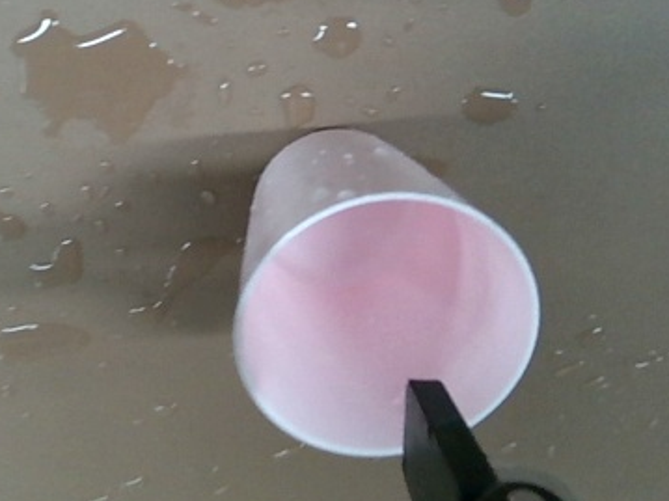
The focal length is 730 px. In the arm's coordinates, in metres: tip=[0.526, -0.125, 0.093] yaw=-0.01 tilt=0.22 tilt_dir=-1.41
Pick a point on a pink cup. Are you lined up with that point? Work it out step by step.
Pink cup: pixel (438, 315)
Going straight down, the gripper lands at: (199, 233)
Error right in the image ≈ 0.074 m
Error up in the image ≈ -0.008 m
Image right, in the arm's axes = (cos(yaw), sin(yaw)) = (cos(-0.01), sin(-0.01)) = (1.000, -0.010)
Image up, in the arm's axes = (-sin(yaw), cos(yaw)) = (0.010, 1.000)
Move = error right * image right + error up * image up = 0.074 * (1.000, -0.010) + (-0.008) * (0.010, 1.000) = (0.074, -0.009) m
Goal = tip + move = (0.526, -0.125) + (0.074, -0.009) = (0.600, -0.134) m
Length of the move = sqrt(0.074^2 + (-0.009)^2) = 0.075 m
Lined up (within 0.02 m)? 0.075 >= 0.02, so no
